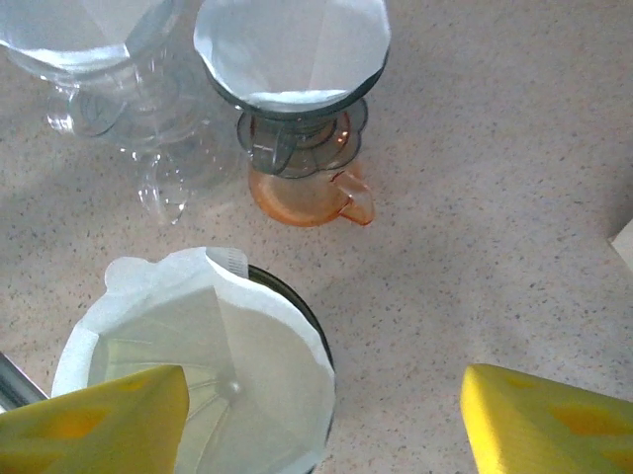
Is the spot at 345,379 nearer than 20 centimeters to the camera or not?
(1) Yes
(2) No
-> (2) No
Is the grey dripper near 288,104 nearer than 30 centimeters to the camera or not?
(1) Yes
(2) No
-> (1) Yes
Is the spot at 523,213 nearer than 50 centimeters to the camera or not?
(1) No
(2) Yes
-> (2) Yes
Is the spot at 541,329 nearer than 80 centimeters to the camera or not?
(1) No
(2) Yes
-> (2) Yes
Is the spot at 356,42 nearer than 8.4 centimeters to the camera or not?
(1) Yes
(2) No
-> (2) No
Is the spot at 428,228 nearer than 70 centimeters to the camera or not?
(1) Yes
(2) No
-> (1) Yes
